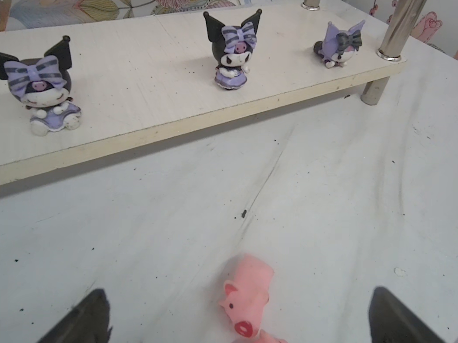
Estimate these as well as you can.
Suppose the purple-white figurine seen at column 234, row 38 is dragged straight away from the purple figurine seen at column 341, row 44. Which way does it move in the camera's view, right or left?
left
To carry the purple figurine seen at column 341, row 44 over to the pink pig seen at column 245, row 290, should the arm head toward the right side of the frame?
no
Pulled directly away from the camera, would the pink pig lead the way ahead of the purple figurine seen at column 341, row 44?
no
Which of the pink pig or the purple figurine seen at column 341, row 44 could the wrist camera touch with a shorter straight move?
the pink pig
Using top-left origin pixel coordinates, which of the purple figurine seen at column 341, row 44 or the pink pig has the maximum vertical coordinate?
the pink pig
